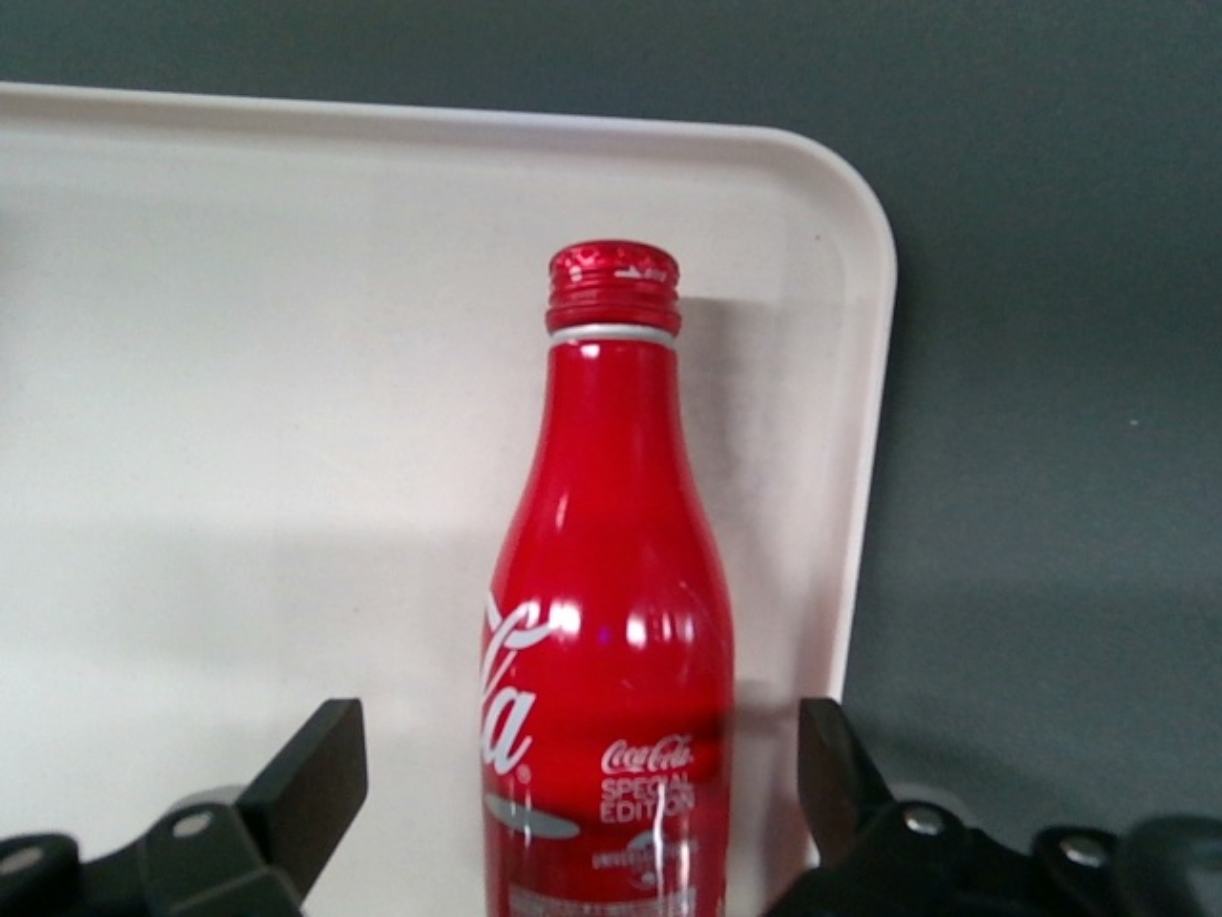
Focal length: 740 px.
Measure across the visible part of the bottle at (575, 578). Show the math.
Real span ≈ 5.0 cm
Edges: (493, 578), (720, 578)
Span in the image = 720 - 493 = 227 px
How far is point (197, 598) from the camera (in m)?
0.20
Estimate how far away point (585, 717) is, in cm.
14.4
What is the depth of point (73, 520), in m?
0.21
